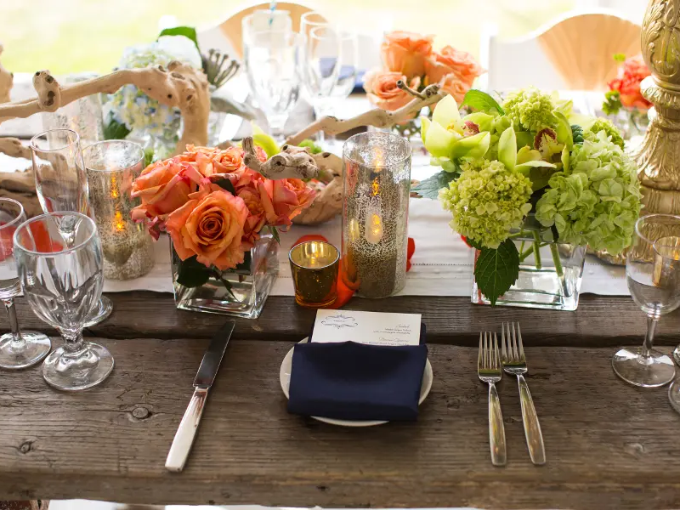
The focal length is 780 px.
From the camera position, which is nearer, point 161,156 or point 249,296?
point 249,296

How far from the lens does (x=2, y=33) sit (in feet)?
14.7

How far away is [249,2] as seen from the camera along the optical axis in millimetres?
2201

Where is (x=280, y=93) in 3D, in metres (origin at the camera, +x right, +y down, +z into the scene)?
(-0.12, -0.32, 1.53)

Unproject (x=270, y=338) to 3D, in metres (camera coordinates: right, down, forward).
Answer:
(-0.10, 0.12, 1.11)

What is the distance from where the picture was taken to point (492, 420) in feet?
3.07

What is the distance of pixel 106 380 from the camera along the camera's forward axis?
1.03 m

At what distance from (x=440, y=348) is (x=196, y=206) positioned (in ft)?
1.27

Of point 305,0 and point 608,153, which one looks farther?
point 305,0

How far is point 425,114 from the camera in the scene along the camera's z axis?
5.31ft

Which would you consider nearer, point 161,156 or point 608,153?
point 608,153

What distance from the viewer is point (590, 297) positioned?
118 cm

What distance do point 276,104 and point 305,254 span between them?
0.47 metres

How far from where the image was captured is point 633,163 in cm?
104

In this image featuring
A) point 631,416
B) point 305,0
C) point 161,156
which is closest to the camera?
point 631,416

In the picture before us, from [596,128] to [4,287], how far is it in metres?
0.85

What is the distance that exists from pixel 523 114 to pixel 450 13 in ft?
12.3

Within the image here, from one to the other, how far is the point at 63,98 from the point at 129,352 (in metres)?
0.44

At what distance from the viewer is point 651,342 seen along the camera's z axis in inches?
40.9

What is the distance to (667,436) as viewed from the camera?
0.92 m

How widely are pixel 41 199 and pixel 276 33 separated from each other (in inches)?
24.0

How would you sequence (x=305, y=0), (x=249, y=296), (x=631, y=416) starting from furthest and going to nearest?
(x=305, y=0) > (x=249, y=296) > (x=631, y=416)

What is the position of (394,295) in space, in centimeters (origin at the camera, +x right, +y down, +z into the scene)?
(8, 6, 119)
